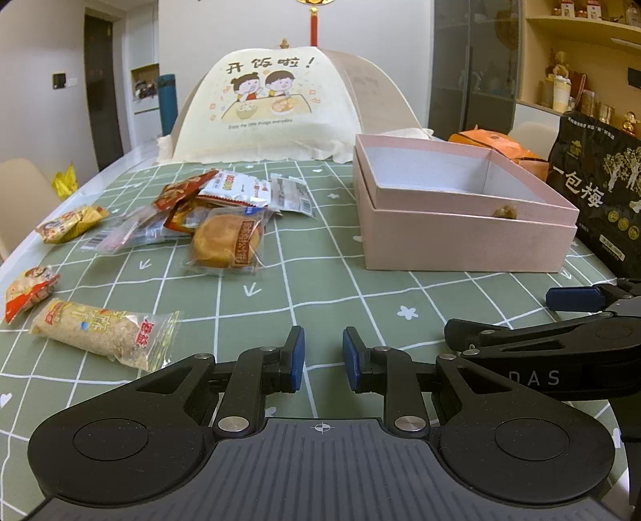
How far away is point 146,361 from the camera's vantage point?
157mm

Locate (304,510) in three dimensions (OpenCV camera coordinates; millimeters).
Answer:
(-3, 40, 38)

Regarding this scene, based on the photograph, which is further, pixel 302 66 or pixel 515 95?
pixel 515 95

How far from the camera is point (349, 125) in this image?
477mm

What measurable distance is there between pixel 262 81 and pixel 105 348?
1.709ft

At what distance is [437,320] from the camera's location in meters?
0.190

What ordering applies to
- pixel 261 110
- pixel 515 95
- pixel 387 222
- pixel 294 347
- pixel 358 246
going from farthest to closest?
pixel 515 95
pixel 261 110
pixel 358 246
pixel 387 222
pixel 294 347

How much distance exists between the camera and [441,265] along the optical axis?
0.753 feet

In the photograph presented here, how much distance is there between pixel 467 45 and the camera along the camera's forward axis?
1.376 m

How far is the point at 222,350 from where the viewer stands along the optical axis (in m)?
0.176

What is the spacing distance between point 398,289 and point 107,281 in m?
0.254

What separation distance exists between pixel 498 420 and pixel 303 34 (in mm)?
2279

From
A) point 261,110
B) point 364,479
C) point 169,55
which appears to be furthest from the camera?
point 169,55

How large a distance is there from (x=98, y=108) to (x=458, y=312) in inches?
148.48

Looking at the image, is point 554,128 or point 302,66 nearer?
point 302,66

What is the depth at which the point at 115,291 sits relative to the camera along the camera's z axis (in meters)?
0.213

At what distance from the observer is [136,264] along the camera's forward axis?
0.246 metres

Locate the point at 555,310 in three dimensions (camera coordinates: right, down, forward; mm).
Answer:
(194, 34, 191)

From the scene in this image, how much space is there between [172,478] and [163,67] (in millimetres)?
2451

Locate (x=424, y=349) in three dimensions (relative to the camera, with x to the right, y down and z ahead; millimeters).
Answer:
(62, 48, 170)

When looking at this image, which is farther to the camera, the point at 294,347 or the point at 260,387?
the point at 294,347

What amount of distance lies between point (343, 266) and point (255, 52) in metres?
0.555

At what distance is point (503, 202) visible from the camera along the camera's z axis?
199mm
